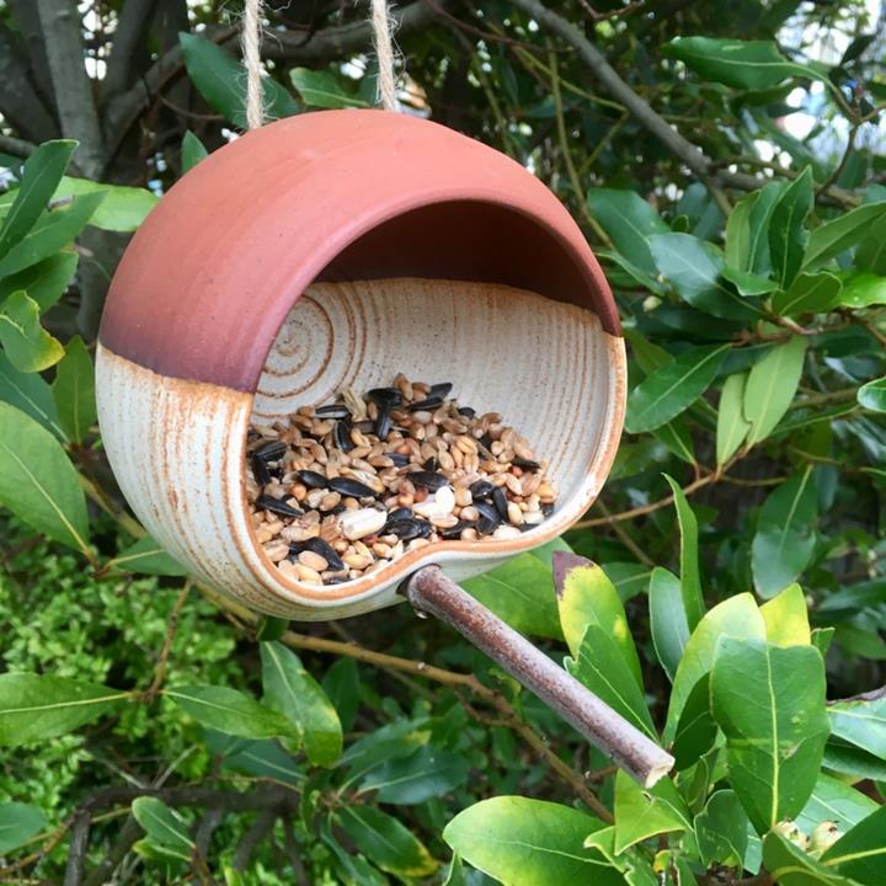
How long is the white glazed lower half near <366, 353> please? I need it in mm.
138
